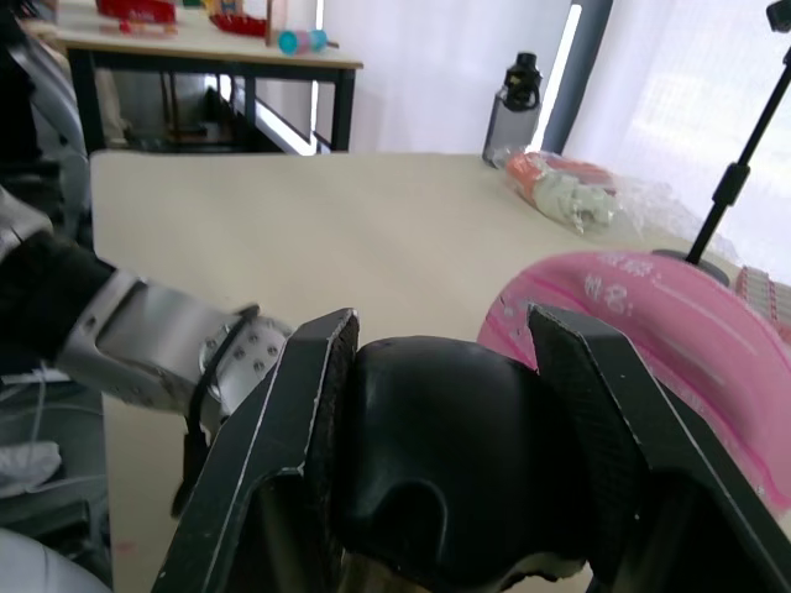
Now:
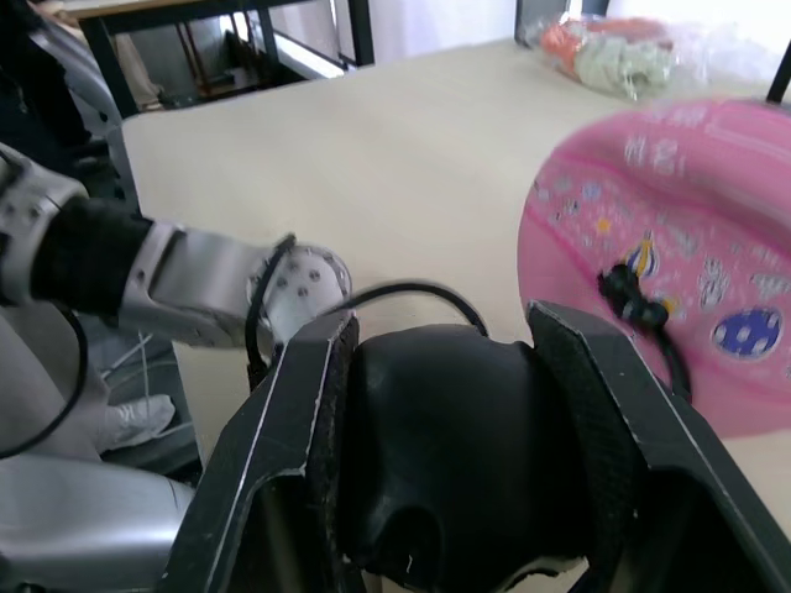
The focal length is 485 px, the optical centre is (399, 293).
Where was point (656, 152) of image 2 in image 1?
[610, 292]
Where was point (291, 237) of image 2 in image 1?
[254, 307]
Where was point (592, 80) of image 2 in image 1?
[547, 209]
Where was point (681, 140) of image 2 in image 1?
[631, 286]
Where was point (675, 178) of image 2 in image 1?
[624, 318]
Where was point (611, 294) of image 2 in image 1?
hidden
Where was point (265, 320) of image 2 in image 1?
[214, 389]
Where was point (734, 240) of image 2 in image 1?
[670, 382]
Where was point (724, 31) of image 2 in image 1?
[658, 191]
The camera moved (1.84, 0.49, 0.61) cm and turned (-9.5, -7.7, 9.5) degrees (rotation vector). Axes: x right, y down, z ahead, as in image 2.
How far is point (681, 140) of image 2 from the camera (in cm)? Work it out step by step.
In image 1: (631, 286)
Lens distortion: small
Corrected for the turn = (631, 286) rotated by (9.5, 7.7, -9.5) degrees = (712, 153)
Disparity in x = 712 − 681 = 31 px
Pixels from centre = 712 − 399 = 313 px
Depth = (focal length × move right − pixels from centre × move ahead) / disparity = (485 × 1.84 − 313 × 0.61) / 31 = (892.4 − 190.93) / 31 = 701.47 / 31 = 22.6 cm
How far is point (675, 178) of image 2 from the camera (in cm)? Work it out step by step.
In image 1: (624, 318)
Lens distortion: small
Corrected for the turn = (624, 318) rotated by (9.5, 7.7, -9.5) degrees = (706, 190)
Disparity in x = 706 − 675 = 31 px
Pixels from centre = 706 − 399 = 307 px
Depth = (focal length × move right − pixels from centre × move ahead) / disparity = (485 × 1.84 − 307 × 0.61) / 31 = (892.4 − 187.27) / 31 = 705.13 / 31 = 22.7 cm
